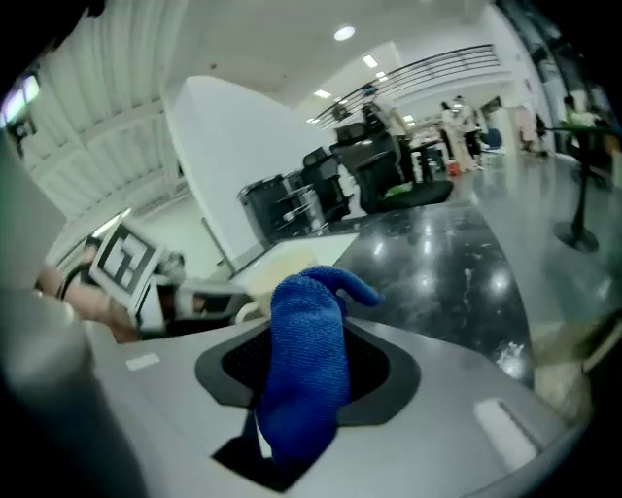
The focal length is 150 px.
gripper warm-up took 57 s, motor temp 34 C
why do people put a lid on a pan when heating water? It keeps the heat and steam in so the water boils faster.
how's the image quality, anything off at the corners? It's a bit soft with strong fisheye distortion, and the corners are dark.
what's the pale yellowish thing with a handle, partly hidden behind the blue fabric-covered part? a mug
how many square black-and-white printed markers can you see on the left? There is one.
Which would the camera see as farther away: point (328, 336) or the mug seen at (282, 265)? the mug seen at (282, 265)
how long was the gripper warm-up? 57 s
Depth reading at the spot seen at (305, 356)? 6.4 cm
